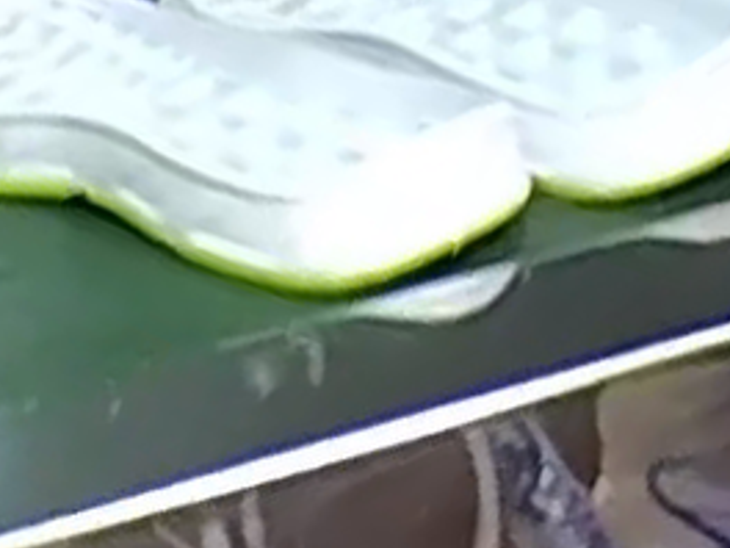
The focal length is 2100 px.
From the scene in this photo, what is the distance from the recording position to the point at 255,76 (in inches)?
18.11

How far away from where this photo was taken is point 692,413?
881mm

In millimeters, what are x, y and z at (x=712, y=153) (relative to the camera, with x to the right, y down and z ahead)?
(69, -24, 429)

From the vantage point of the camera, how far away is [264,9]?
526 millimetres

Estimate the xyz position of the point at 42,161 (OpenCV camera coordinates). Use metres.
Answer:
(-0.066, -0.023, 0.429)

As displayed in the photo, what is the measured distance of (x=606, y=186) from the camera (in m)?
0.422

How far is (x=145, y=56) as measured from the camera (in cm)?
48.8

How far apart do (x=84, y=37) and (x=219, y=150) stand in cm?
9.3

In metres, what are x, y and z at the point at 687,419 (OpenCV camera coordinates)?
(0.132, 0.060, 0.882)

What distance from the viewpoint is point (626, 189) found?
42.4cm

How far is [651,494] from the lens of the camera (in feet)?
2.890

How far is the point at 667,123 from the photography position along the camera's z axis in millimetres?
430

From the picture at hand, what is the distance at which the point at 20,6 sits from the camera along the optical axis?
20.08 inches
